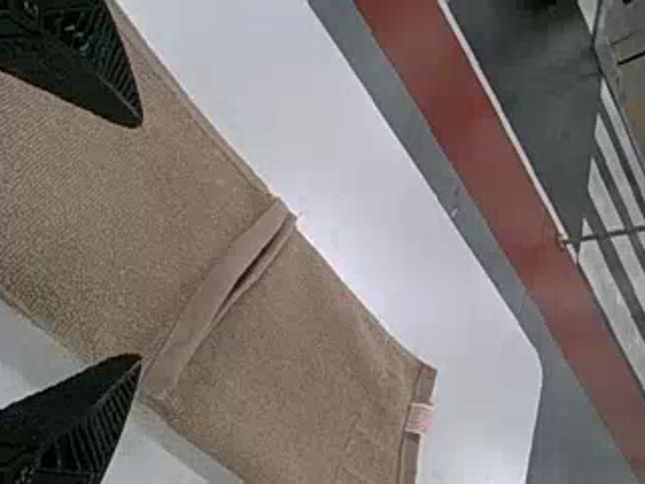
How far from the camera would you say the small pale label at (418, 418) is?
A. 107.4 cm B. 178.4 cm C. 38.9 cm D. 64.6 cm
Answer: C
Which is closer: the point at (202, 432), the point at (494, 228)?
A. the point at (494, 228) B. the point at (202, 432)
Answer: B
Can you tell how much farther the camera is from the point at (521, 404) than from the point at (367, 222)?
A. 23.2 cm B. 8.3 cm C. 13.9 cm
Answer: C
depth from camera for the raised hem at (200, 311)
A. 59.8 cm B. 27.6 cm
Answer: B
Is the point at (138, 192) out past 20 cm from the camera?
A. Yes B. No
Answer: A
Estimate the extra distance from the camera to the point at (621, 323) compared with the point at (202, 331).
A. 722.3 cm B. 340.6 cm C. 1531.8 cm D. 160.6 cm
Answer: B
